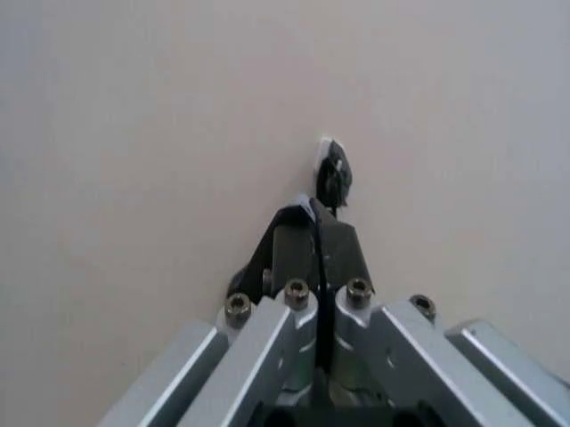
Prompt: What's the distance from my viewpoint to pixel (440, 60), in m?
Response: 0.559

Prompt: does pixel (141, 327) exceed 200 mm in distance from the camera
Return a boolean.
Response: True

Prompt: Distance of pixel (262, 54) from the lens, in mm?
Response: 448

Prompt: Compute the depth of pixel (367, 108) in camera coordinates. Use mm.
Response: 523

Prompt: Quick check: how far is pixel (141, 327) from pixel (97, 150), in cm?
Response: 20.4

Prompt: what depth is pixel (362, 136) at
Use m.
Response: 0.528

